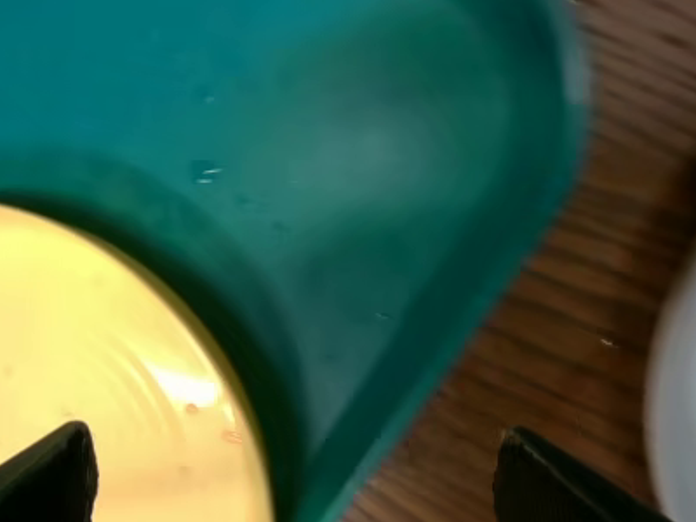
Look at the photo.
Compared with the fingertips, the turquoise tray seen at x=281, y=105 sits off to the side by 0.004 metres left.
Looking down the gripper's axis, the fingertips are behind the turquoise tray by 0.086 metres.
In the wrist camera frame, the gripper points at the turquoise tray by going up.
